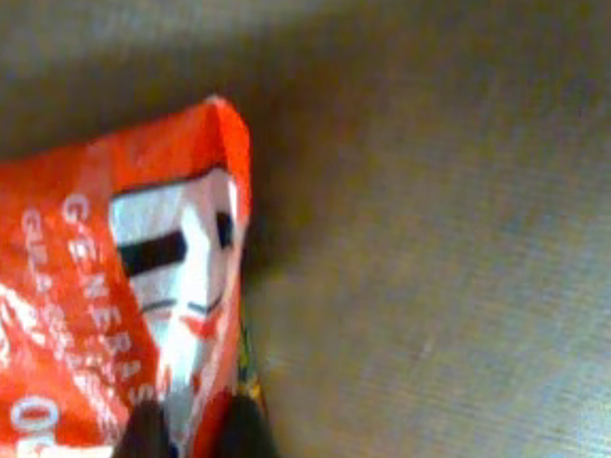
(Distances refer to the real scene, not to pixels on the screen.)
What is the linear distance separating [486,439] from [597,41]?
0.184ft

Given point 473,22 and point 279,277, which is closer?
point 473,22

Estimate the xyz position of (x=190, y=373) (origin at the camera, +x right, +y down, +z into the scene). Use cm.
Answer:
(-1.5, 1.8, 8.8)

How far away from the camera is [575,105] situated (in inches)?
3.16

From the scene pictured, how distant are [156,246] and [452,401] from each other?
0.154 feet

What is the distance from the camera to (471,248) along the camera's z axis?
91 mm

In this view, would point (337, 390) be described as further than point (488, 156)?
Yes

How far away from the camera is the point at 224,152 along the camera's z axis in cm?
8.8

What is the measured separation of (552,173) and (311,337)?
0.136ft

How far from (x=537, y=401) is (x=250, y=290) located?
42 mm

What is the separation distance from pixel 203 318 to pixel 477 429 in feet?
0.139

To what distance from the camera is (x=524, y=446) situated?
10.1cm

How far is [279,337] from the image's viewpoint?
0.107 m

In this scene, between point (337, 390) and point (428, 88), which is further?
point (337, 390)

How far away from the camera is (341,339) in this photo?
0.104 metres

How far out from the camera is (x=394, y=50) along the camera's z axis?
83 mm

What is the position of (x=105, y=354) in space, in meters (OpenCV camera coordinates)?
(-0.031, 0.019, 0.104)

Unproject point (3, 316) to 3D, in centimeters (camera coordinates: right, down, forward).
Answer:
(-4.9, 1.4, 10.6)

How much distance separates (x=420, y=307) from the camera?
97 mm

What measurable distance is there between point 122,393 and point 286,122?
49mm

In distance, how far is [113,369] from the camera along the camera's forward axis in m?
0.104
